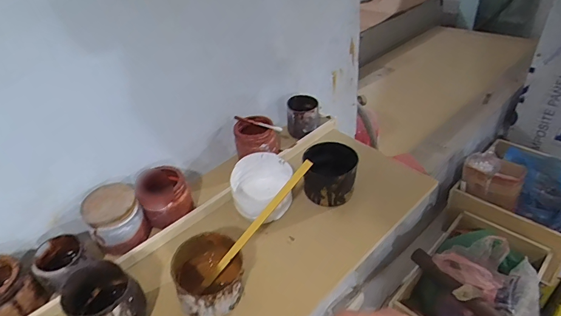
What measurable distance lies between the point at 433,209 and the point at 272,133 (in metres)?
1.002

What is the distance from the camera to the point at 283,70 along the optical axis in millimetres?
560

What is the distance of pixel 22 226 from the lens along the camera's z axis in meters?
0.378

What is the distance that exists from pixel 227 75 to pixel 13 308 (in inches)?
13.59

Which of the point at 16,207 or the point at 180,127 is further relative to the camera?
the point at 180,127

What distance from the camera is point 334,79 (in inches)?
25.32

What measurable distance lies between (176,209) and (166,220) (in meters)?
0.019

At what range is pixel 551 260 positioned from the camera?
1.119 m

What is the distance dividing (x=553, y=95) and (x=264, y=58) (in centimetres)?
125.0

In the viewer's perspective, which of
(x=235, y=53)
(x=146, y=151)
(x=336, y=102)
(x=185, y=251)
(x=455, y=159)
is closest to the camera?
(x=185, y=251)

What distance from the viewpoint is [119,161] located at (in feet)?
1.412

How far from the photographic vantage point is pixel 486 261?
1.091m

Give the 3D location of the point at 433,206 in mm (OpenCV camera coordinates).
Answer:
(546, 173, 1307)

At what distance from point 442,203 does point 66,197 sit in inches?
47.26

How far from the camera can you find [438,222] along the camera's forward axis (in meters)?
1.329

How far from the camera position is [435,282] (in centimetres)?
106.0

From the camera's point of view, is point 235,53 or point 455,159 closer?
point 235,53

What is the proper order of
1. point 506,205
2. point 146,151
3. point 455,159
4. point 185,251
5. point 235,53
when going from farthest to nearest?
point 455,159 → point 506,205 → point 235,53 → point 146,151 → point 185,251

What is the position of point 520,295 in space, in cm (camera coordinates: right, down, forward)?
(62.6, 35.8, 95.5)

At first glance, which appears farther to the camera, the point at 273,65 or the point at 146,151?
the point at 273,65

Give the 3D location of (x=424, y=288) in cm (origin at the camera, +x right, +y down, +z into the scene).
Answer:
(42.9, 38.7, 108.6)

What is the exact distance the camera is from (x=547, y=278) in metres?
1.148

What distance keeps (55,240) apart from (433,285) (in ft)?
3.307
